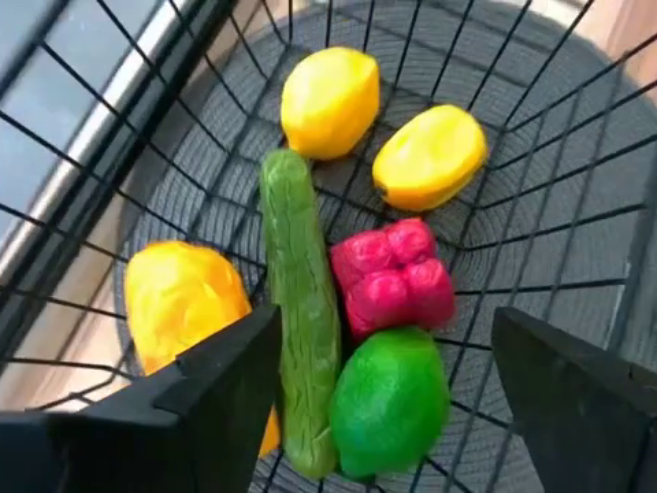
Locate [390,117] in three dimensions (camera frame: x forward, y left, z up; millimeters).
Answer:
(279, -40, 82)

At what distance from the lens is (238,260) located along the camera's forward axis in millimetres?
260

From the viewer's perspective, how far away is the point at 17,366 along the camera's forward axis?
253mm

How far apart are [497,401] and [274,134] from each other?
206mm

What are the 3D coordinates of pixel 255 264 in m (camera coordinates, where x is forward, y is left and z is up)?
(0.259, 0.042, -0.011)

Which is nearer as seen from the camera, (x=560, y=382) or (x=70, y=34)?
(x=560, y=382)

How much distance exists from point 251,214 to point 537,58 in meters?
0.22

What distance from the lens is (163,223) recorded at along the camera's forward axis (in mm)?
268

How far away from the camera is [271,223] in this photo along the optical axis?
217 mm

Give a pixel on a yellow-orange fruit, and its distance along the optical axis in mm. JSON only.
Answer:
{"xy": [182, 301], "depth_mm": 205}

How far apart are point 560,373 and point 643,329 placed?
0.753ft

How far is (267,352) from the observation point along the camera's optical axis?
0.09 m

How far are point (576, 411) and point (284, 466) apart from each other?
0.20 m

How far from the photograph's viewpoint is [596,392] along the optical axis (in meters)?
0.07

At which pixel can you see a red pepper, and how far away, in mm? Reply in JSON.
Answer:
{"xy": [390, 274], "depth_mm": 192}

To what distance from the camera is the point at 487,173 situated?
0.27m

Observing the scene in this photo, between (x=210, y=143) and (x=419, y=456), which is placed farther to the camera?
(x=210, y=143)

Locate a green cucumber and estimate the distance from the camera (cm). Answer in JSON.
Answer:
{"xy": [301, 301], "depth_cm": 20.7}

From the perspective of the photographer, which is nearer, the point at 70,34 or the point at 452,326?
the point at 452,326

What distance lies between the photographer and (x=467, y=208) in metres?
0.27
